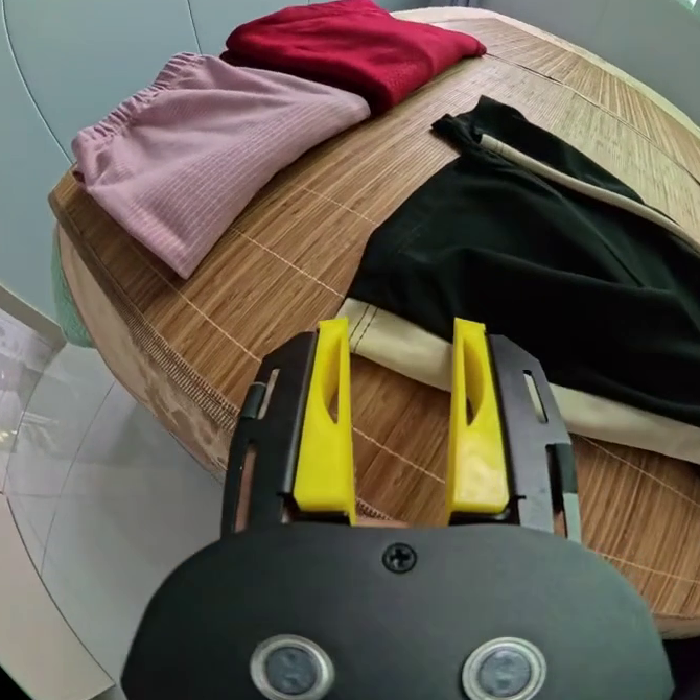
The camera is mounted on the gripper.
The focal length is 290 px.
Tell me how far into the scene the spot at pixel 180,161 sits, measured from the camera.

Its depth is about 21.5 cm.

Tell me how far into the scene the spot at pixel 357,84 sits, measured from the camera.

Its depth is about 28.0 cm.

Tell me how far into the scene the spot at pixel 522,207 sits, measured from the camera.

Its depth is about 22.1 cm.

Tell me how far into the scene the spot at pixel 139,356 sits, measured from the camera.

Its depth is about 21.3 cm.

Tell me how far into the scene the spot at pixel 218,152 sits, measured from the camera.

Its depth is about 21.2 cm.

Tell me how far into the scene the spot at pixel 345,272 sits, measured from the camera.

Its depth is about 22.8 cm.

